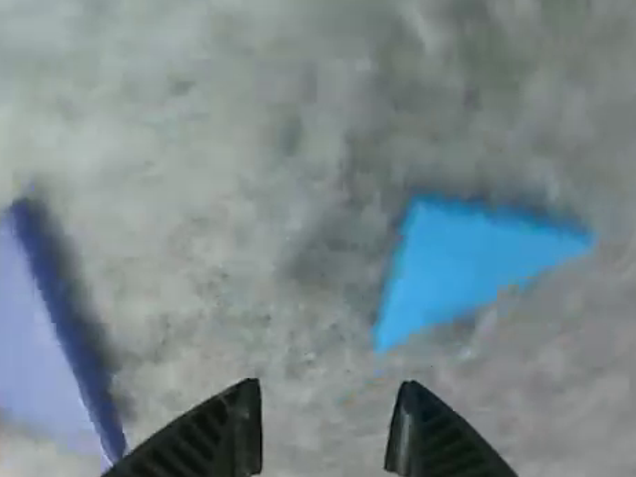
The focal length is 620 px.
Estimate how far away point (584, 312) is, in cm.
13.1
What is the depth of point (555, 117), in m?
0.110
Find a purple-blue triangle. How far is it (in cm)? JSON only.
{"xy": [21, 340], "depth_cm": 13.4}
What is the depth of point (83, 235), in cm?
13.0
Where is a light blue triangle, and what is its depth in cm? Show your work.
Pixel: (464, 259)
Opposite edges: (441, 195), (489, 302)
Span in pixels = √((489 − 441)² + (302 − 195)²) = 117 px
Actual span ≈ 2.3 cm
Depth = focal length × actual span / span in pixels = 620 × 2.3 / 117 = 12.2 cm
